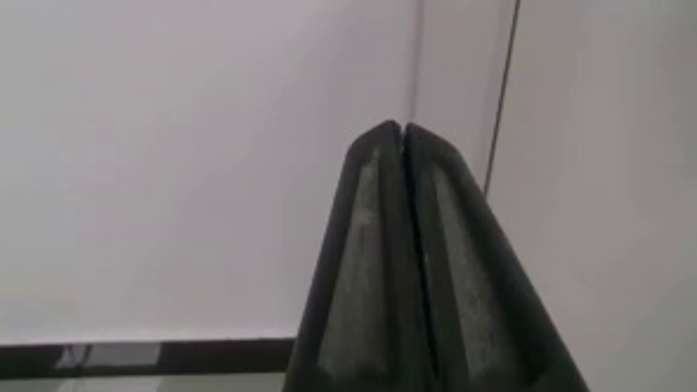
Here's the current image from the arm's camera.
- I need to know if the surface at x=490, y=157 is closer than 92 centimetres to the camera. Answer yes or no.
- yes
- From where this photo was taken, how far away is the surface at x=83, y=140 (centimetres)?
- around 78.8 centimetres
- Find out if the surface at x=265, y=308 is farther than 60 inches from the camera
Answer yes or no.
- no
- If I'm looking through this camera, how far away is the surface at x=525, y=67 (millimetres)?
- around 477 millimetres
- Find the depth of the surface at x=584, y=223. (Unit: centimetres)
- around 57.1 centimetres
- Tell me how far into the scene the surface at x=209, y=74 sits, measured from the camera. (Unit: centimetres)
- around 74.8 centimetres
